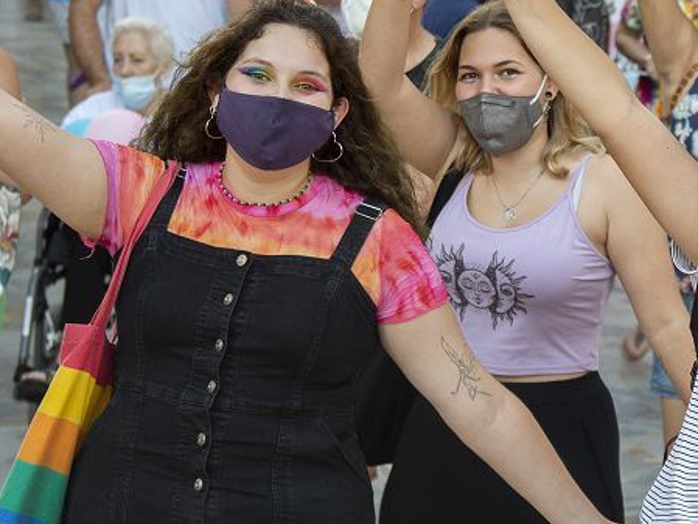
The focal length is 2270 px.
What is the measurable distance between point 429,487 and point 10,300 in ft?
18.0

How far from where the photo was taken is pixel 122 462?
402 centimetres

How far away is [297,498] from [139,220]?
0.57 m

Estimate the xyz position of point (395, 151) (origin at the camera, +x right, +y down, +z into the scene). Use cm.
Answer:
(9, -21, 432)

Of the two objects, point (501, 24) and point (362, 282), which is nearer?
point (362, 282)

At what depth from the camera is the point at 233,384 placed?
397 centimetres

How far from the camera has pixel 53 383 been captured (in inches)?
162

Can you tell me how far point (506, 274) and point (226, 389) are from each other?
115cm

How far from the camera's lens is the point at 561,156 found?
5.11 metres

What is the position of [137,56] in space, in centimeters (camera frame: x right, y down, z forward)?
(-68, -66, 731)

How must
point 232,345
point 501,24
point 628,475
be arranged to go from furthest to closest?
point 628,475, point 501,24, point 232,345

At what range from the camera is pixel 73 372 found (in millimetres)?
4099

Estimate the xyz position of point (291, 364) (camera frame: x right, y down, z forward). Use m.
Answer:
(-0.10, 0.18, 3.96)

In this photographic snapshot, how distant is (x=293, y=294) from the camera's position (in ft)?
13.1

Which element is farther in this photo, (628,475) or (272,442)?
(628,475)

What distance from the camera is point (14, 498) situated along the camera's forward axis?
405 centimetres

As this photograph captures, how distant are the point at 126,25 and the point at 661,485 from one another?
382cm

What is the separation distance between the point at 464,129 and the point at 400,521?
961 mm

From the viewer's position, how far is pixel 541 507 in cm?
418

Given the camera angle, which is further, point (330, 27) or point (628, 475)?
point (628, 475)

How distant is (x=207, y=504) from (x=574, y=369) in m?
1.29

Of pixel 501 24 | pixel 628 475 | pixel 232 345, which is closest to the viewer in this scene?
pixel 232 345

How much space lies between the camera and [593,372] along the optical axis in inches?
199
